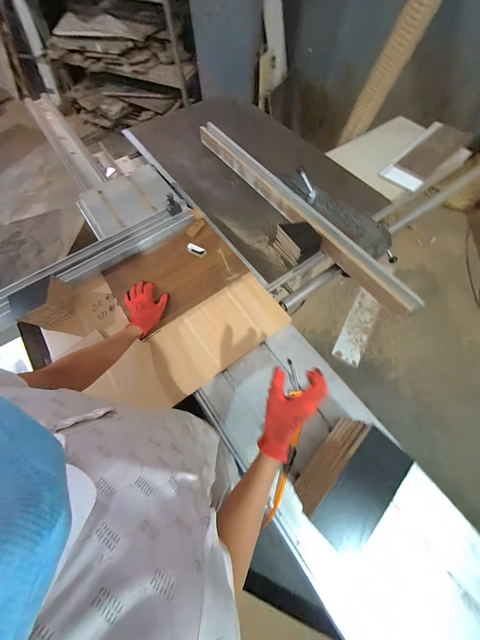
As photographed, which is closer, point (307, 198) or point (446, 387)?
point (307, 198)

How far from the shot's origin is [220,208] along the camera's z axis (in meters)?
0.97

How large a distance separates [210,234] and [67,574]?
2.801 feet

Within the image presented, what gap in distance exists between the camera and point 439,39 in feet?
3.84

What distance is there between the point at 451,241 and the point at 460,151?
1068 mm

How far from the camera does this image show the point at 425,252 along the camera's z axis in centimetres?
176.0

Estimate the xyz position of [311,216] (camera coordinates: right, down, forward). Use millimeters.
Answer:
(262, -386, 781)

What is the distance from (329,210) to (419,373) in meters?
1.45

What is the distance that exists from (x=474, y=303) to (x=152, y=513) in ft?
7.69

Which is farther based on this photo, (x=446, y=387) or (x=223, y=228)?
(x=446, y=387)

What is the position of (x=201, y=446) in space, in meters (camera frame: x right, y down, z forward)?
(-0.081, 0.262, 0.441)

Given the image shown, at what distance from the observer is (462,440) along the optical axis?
1.24 metres

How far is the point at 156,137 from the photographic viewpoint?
1.32 meters

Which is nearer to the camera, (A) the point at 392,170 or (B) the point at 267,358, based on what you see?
(B) the point at 267,358

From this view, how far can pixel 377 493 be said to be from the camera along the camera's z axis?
1.307 ft

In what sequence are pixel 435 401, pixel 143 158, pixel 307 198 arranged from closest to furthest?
pixel 307 198 → pixel 143 158 → pixel 435 401

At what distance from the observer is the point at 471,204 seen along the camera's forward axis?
169.8cm

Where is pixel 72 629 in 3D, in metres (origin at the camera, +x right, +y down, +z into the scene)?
(-0.094, 0.172, 0.118)

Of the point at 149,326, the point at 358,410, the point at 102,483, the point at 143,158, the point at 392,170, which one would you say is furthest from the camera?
the point at 143,158

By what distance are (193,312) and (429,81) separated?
7.033 ft

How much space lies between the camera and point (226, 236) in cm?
85.4

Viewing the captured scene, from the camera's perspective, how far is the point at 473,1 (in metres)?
1.05
